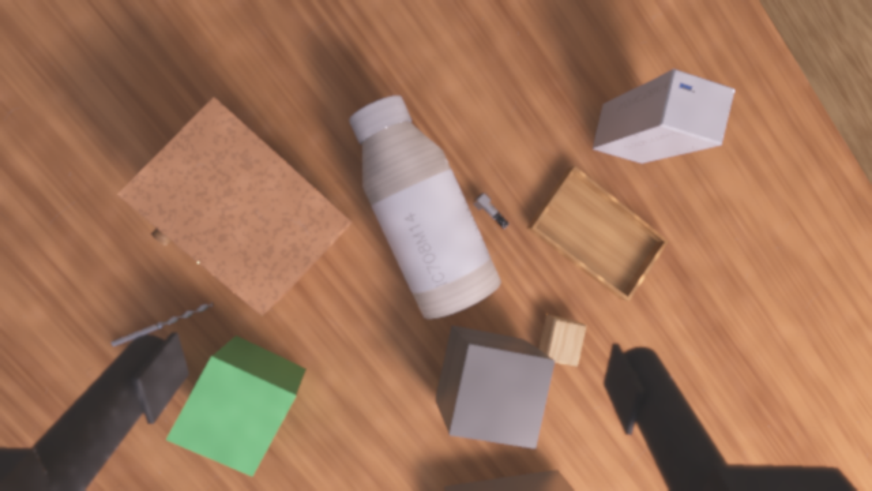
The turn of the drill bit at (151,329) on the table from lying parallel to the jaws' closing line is 23 degrees.
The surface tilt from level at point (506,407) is 0 degrees.
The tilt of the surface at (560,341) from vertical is 90 degrees.
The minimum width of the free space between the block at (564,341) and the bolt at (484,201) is 6.0 cm.
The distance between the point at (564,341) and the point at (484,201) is 9.6 cm.
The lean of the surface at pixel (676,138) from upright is 1 degree.
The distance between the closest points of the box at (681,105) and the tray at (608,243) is 1.9 cm.
